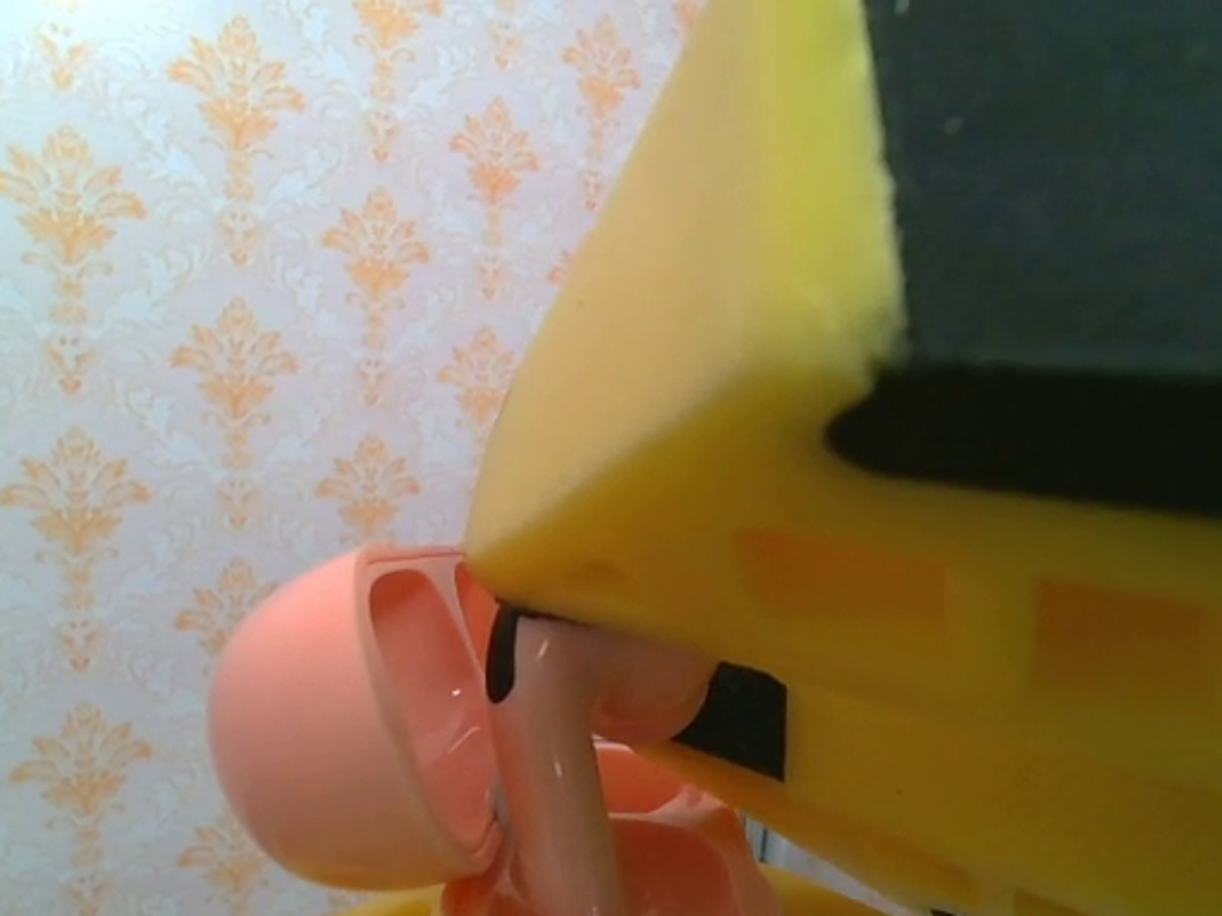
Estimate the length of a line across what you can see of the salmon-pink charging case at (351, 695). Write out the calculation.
Real size ≈ 2.1 cm
Opposite edges: (349, 556), (356, 888)
Apparent size = √((356 − 349)² + (888 − 556)²) = 332 px
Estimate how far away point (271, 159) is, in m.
0.435
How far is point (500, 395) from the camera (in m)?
0.550
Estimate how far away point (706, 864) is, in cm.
6.8
